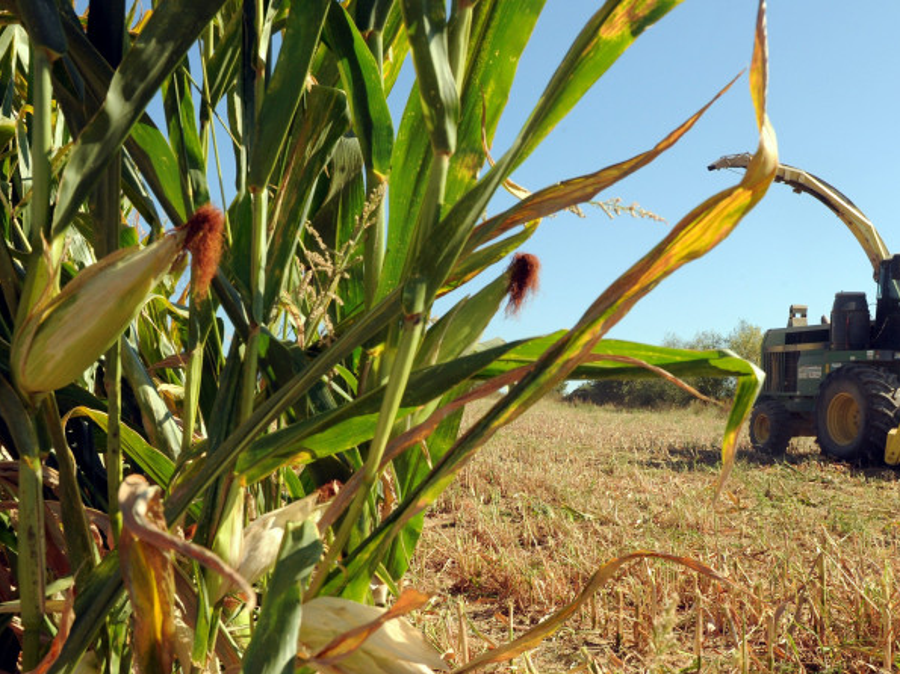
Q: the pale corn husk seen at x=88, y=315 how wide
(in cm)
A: 7.4
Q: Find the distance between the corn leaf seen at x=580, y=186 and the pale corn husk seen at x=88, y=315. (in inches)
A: 21.8
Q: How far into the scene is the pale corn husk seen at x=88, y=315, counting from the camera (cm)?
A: 88.1
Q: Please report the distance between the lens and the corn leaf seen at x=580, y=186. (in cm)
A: 105.0
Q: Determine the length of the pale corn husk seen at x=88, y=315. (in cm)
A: 22.9
